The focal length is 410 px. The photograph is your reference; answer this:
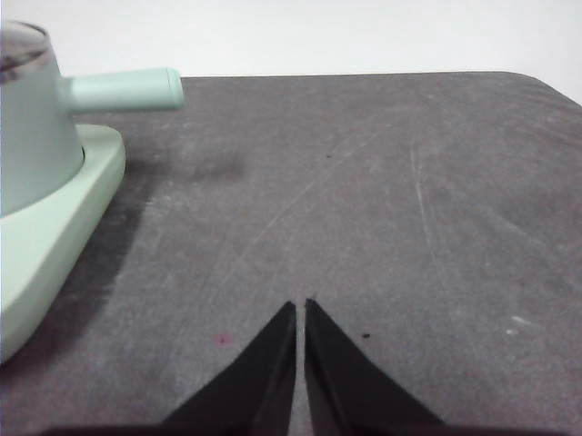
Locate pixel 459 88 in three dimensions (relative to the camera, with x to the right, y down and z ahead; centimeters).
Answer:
(25.3, -20.1, 64.6)

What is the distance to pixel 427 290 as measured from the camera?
0.959 ft

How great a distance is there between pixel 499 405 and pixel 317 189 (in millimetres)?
237

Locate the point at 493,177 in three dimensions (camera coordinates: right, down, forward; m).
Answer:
(0.200, -0.040, 0.422)

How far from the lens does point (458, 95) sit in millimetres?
618

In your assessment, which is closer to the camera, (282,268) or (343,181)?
(282,268)

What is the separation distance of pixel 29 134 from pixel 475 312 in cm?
31.4

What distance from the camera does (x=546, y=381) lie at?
235 millimetres

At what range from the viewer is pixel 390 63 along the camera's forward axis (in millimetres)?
695

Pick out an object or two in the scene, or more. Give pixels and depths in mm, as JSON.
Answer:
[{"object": "steamer", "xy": [32, 136], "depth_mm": 266}]

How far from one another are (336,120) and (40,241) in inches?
15.14

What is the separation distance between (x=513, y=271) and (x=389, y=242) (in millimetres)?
92

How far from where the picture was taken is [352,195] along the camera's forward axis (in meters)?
0.39

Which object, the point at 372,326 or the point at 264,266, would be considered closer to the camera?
the point at 372,326

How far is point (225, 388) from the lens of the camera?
0.08 meters

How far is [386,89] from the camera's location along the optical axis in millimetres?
640

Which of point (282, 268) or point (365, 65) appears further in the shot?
point (365, 65)

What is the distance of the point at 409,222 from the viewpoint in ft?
1.17
